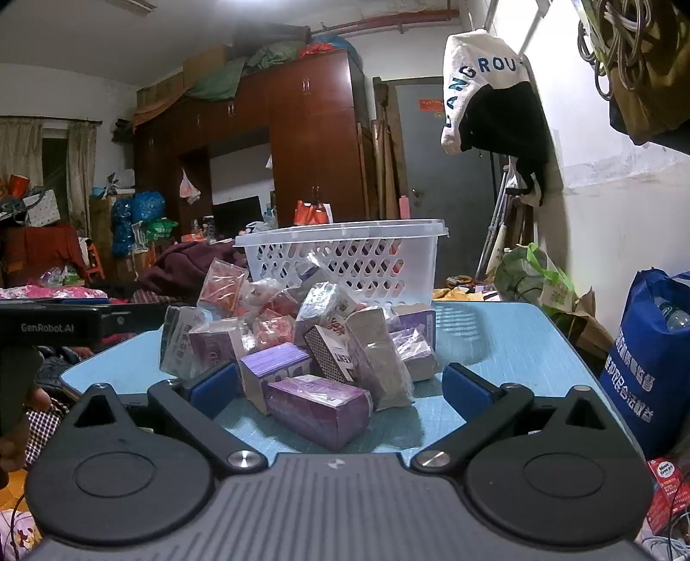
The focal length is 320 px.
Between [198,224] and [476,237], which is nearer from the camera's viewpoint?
[476,237]

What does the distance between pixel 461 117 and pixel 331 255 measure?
3.488 ft

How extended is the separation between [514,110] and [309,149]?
179.6cm

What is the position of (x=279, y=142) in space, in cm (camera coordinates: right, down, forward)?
(-53.6, -128.8, 256.8)

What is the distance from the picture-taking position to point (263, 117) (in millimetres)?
2545

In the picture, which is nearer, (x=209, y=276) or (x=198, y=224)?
(x=209, y=276)

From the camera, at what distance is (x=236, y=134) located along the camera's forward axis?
8.756ft

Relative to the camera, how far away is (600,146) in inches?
25.30

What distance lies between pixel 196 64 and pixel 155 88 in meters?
0.698

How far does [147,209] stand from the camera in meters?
2.828

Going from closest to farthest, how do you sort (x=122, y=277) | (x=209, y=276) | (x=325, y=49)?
1. (x=209, y=276)
2. (x=325, y=49)
3. (x=122, y=277)

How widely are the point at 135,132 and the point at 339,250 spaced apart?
13.358 feet

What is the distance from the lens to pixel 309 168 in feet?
8.387

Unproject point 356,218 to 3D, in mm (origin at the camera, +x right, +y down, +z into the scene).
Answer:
(122, -577, 2546)

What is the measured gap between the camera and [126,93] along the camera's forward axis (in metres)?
3.004

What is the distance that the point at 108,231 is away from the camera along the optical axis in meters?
2.931

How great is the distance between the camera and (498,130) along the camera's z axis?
1.097m

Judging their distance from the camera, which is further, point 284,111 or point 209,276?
point 284,111

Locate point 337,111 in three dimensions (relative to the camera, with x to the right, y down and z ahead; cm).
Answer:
(-3.1, -146.6, 236.9)

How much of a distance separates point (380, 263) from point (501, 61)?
1412 mm

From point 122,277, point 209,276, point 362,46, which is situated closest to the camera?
point 209,276

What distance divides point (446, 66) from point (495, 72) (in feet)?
0.758

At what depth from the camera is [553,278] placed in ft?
2.333
